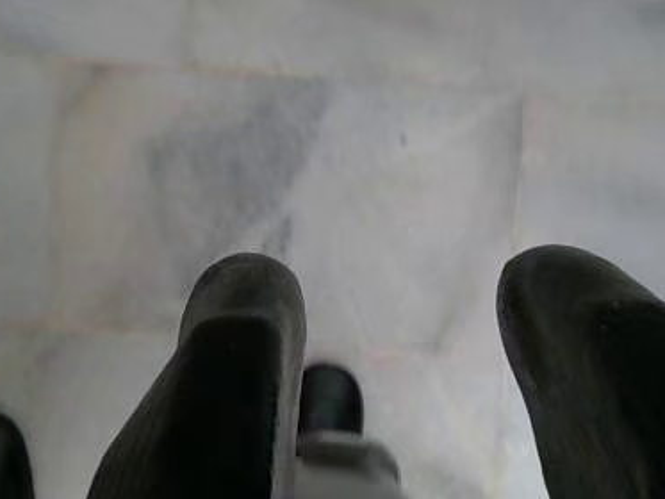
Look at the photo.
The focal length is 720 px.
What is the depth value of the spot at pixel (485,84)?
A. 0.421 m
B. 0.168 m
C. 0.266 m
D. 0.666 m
D.
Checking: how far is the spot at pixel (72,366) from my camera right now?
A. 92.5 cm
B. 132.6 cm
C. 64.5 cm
C.
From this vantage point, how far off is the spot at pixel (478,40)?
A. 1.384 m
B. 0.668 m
B.
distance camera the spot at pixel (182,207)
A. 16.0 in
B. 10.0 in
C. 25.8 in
C.
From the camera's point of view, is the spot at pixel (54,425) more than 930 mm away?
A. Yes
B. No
B.
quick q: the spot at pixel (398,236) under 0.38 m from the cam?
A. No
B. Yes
A.
